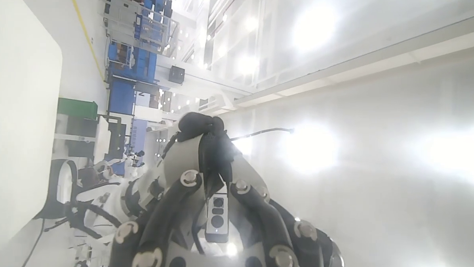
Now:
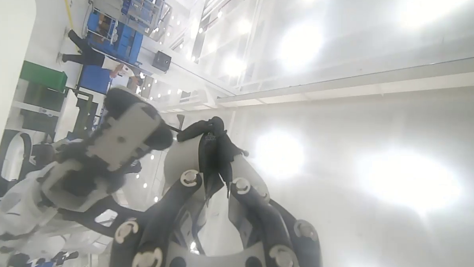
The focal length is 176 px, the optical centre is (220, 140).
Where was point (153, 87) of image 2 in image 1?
[173, 101]
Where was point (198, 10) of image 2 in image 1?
[204, 19]
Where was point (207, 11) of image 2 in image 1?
[212, 17]
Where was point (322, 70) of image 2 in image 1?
[342, 50]
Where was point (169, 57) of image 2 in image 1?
[183, 69]
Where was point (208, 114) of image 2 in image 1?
[226, 116]
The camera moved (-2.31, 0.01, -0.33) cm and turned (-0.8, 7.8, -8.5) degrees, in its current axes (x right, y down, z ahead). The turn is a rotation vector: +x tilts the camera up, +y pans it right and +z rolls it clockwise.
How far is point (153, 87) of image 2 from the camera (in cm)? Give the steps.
Match in image 1: (173, 101)
Lens distortion: small
Without the rotation = (173, 101) rotated by (0.8, -7.8, 8.5) degrees = (153, 88)
Disparity in y = 88 - 87 = 1 px, too small to triangulate
Estimated depth: about 663.2 cm
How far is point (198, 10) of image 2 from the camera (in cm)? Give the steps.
Match in image 1: (204, 19)
Lens distortion: small
Without the rotation = (204, 19) rotated by (0.8, -7.8, 8.5) degrees = (198, 11)
Disparity in y = 11 - 10 = 1 px, too small to triangulate
Estimated depth: about 558.3 cm
